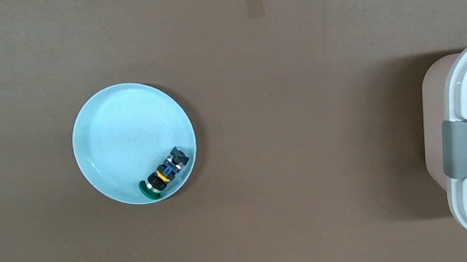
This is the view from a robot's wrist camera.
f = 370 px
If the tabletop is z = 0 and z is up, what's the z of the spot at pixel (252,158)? 0.00 m
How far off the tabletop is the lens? 0.55 m
